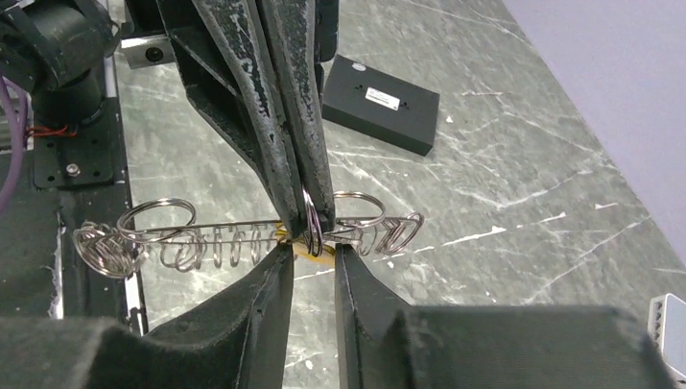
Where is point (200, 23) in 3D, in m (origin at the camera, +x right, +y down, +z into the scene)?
(-0.047, -0.055, 0.134)

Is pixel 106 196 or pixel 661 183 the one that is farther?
pixel 661 183

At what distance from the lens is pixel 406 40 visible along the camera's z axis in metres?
0.680

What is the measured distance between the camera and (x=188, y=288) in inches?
15.47

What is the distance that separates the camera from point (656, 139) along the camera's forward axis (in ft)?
2.043

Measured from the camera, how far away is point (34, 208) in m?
0.383

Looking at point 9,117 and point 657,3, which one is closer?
point 9,117

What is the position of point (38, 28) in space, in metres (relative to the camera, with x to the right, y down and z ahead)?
(-0.240, -0.131, 0.319)

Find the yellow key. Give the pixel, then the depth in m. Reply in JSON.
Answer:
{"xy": [315, 252], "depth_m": 0.125}

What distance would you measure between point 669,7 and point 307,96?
2.315ft

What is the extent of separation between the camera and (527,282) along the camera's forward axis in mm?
510

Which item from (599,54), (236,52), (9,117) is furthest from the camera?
(599,54)

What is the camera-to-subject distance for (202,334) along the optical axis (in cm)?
6.9

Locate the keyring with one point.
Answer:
(182, 225)

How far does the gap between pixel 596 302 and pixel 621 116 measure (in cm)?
31.5

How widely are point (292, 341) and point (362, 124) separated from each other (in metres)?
0.283

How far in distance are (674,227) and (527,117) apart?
0.857ft

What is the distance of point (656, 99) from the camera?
0.616m

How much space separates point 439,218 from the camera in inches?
20.52
